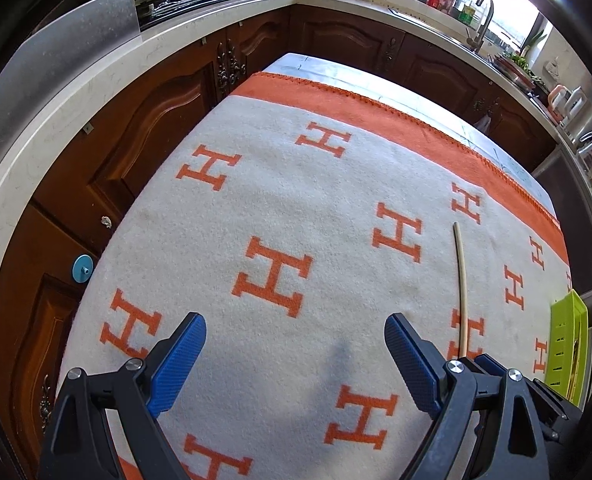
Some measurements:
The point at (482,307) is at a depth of 16.8 cm.
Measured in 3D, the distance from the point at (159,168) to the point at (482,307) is 33.1 cm.
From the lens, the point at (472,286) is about 17.6 cm away.
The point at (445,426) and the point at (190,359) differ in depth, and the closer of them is the point at (445,426).
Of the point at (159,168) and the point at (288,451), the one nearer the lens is the point at (288,451).
